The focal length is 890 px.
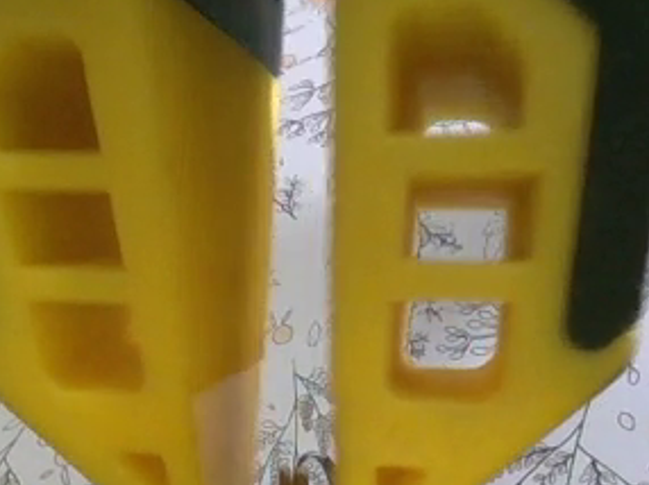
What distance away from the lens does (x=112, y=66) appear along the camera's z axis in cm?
7.2

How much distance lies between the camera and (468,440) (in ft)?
0.256

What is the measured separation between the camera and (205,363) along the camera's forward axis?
0.085 m

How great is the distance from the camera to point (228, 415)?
93 millimetres

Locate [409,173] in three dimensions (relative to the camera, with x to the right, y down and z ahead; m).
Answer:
(0.007, -0.005, 0.071)

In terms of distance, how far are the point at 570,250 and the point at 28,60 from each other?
4.8 centimetres

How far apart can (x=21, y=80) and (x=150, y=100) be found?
0.013 metres

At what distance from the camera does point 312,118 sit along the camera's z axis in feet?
1.340

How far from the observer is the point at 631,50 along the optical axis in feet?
0.214

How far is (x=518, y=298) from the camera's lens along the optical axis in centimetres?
7.3

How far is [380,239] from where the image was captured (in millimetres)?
73

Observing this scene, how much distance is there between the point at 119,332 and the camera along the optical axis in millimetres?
90

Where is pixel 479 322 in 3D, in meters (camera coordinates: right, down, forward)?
(0.052, 0.028, 0.301)

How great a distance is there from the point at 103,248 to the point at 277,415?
220mm

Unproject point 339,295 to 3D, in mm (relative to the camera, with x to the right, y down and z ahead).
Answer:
(1, 5, 75)

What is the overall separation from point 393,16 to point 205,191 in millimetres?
29
